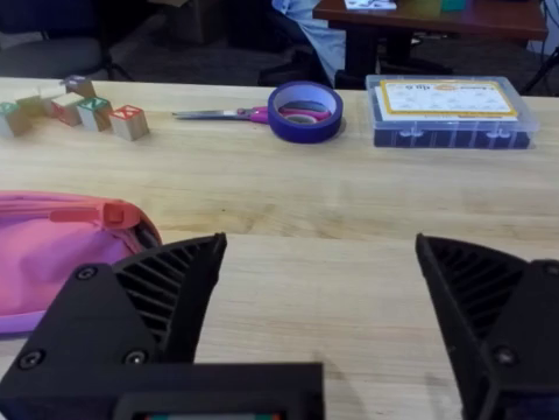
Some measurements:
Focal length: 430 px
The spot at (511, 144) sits 0.492 metres from the camera.
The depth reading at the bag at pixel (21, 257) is 0.316 metres.
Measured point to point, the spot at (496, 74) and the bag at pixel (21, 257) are 2.814 metres apart.
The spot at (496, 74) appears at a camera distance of 2.517 metres.
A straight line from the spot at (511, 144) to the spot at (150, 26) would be 3.396 metres long.
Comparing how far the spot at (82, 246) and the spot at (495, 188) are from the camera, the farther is the spot at (495, 188).
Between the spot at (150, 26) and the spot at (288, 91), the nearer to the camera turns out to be the spot at (288, 91).
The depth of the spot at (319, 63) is 2.537 metres.
